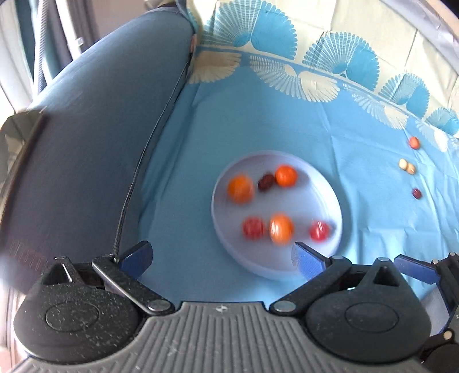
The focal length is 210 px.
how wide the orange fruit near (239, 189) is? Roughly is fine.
4 cm
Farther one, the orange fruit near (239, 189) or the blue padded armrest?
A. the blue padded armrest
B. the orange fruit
B
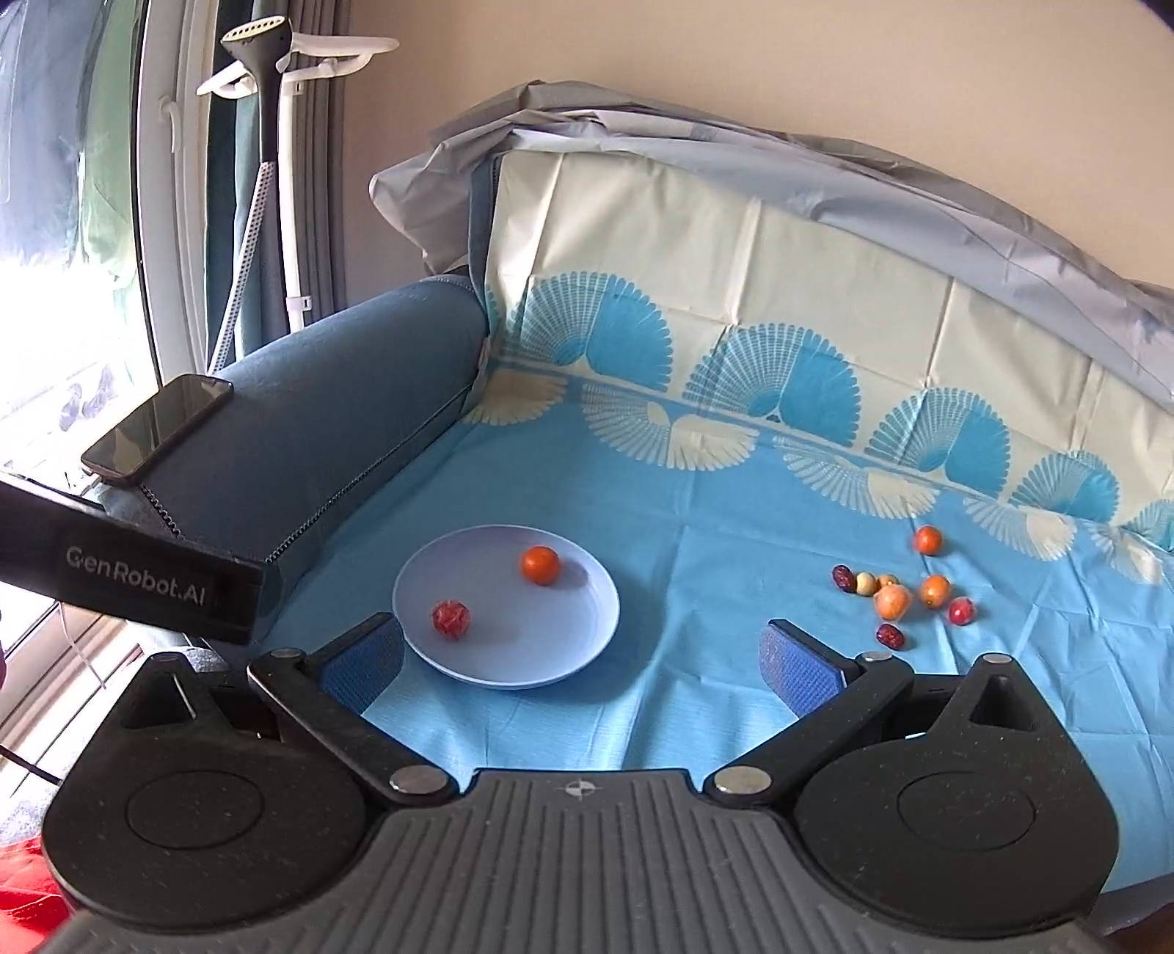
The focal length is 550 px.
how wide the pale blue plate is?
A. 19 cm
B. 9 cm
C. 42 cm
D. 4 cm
A
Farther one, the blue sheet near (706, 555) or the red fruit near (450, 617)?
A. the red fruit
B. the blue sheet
B
